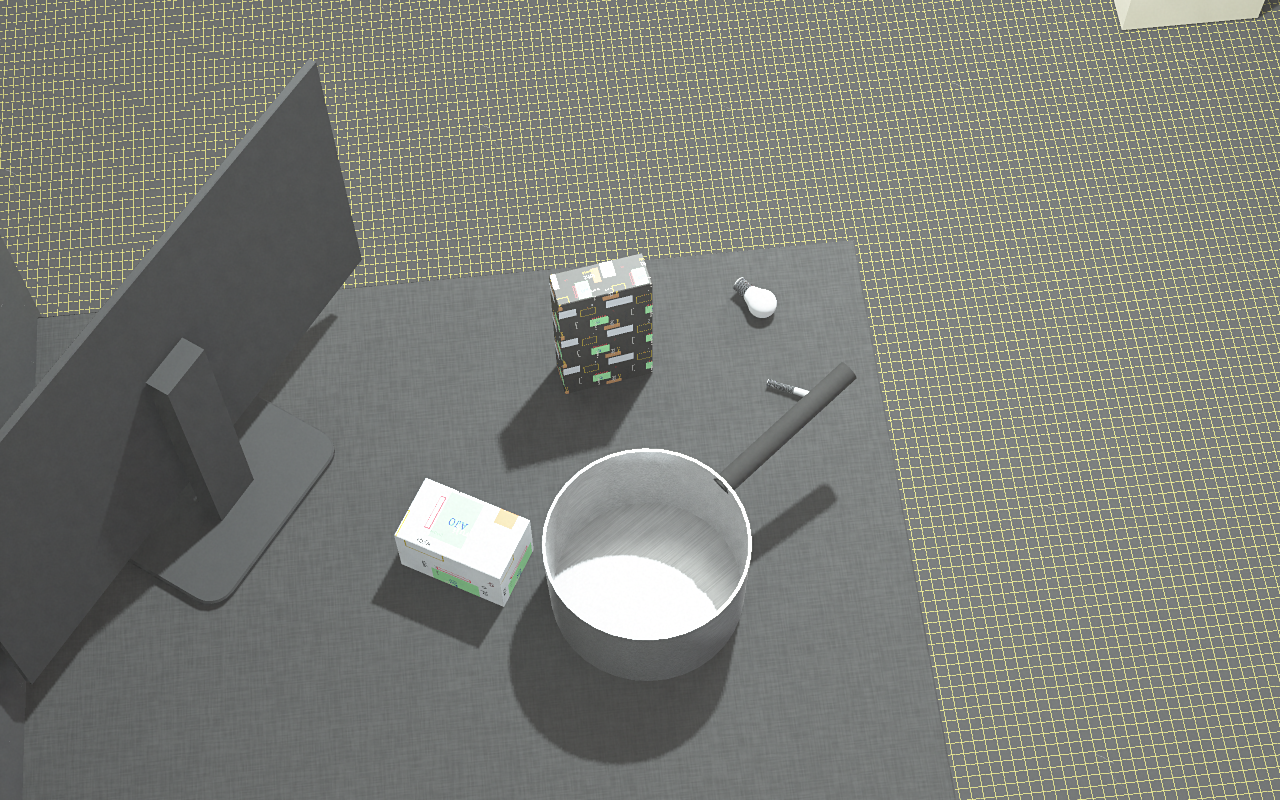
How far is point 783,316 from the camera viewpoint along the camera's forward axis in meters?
2.276

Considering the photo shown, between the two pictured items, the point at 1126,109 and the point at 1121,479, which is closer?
the point at 1121,479

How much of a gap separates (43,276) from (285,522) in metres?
1.262

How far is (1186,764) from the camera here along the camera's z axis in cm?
287.1

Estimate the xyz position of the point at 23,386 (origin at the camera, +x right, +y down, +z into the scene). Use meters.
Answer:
(-0.635, -0.014, 2.193)

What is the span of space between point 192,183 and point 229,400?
1306mm

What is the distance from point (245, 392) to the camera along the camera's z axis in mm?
2127

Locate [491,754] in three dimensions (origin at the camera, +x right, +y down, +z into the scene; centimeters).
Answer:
(-14.3, 34.1, 204.9)

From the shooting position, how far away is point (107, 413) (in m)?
1.891

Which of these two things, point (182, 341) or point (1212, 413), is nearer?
point (182, 341)

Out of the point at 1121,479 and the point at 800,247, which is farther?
the point at 1121,479

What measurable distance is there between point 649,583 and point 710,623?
14.4 centimetres

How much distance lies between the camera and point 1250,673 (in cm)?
293.2

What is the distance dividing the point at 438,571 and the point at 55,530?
0.388 m

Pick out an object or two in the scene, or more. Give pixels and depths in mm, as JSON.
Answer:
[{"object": "bulb", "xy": [756, 298], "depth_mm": 2254}, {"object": "box", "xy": [602, 323], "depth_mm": 2126}]

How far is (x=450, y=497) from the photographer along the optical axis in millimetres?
2100

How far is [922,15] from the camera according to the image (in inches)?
136.73

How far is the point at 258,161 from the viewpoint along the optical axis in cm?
192.2
